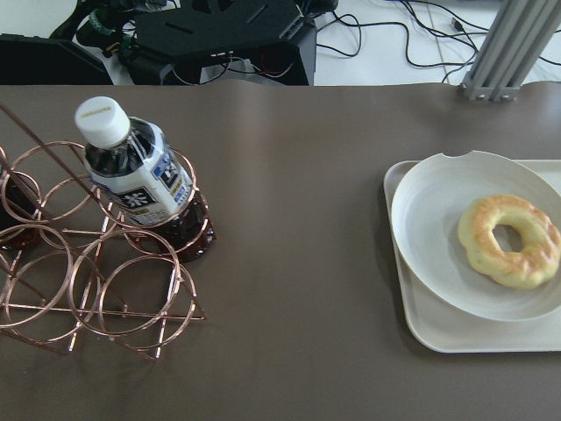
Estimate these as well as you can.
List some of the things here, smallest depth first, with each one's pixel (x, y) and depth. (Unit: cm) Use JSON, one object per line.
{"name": "bottle with white cap", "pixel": [131, 159], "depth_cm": 28.5}
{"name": "white tray", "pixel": [440, 326], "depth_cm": 40.8}
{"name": "bagel", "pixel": [537, 262], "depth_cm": 41.0}
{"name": "copper wire bottle rack", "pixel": [97, 329], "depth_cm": 41.1}
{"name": "white plate", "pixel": [428, 204], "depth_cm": 47.0}

